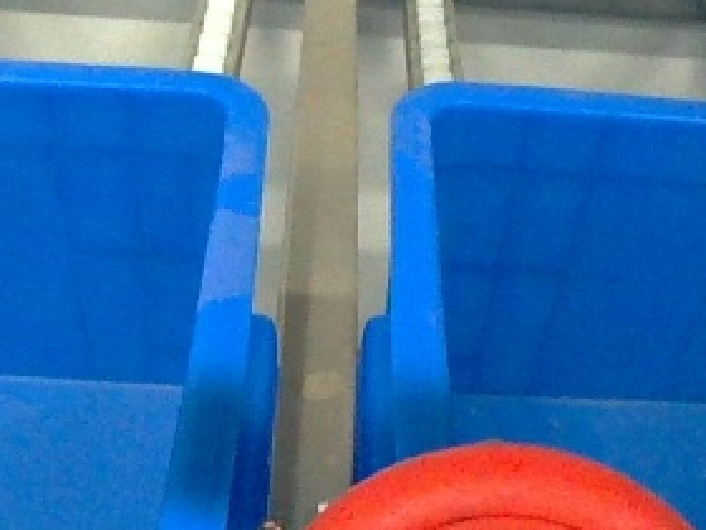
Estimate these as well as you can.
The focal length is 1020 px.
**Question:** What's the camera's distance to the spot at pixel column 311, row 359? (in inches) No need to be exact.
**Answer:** 18in

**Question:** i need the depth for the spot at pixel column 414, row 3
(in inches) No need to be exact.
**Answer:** 34in

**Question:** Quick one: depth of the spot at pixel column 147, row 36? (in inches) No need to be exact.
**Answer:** 40in

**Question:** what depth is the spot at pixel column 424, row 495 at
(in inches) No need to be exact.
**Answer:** 3in

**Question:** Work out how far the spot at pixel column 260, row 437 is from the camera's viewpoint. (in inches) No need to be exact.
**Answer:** 11in

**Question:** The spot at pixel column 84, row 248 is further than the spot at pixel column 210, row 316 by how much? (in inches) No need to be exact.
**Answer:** 5in

